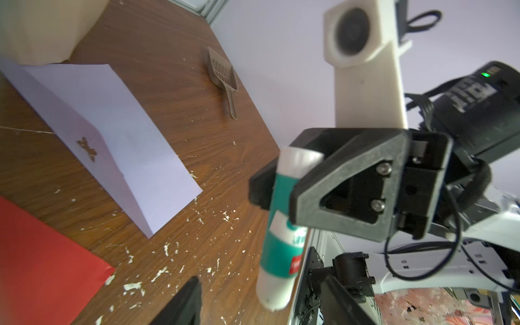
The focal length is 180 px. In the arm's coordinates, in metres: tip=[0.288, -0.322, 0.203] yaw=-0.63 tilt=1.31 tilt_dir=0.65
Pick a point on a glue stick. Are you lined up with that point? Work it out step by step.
Glue stick: pixel (282, 241)
Where the gripper would land if it went straight down: (130, 312)
Gap right in the picture ≈ -0.001 m
Gap up in the picture ≈ 0.014 m
Picture right, in the arm's axes = (cos(yaw), sin(yaw)) = (cos(-0.63), sin(-0.63)) = (0.808, -0.589)
Picture up, in the arm's axes = (-sin(yaw), cos(yaw)) = (0.589, 0.808)
Move = gap right · picture right + gap up · picture up = -0.001 · (0.808, -0.589) + 0.014 · (0.589, 0.808) = (0.007, 0.012) m
Goal = tip + move = (0.288, -0.322) + (0.007, 0.012) = (0.295, -0.310) m
Distance to move = √(0.007² + 0.012²) = 0.014 m
Lined up (within 0.02 m)? 0.014 < 0.02, so yes
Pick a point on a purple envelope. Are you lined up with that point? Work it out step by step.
Purple envelope: pixel (113, 141)
Where the gripper would land if it went straight down: (130, 312)
Gap right in the picture ≈ -0.096 m
Gap up in the picture ≈ 0.163 m
Picture right, in the arm's axes = (cos(yaw), sin(yaw)) = (cos(-0.63), sin(-0.63)) = (0.808, -0.589)
Picture up, in the arm's axes = (-sin(yaw), cos(yaw)) = (0.589, 0.808)
Move = gap right · picture right + gap up · picture up = -0.096 · (0.808, -0.589) + 0.163 · (0.589, 0.808) = (0.018, 0.188) m
Goal = tip + move = (0.288, -0.322) + (0.018, 0.188) = (0.306, -0.134) m
Distance to move = √(0.018² + 0.188²) = 0.189 m
Lined up (within 0.02 m)? 0.189 ≥ 0.02, so no
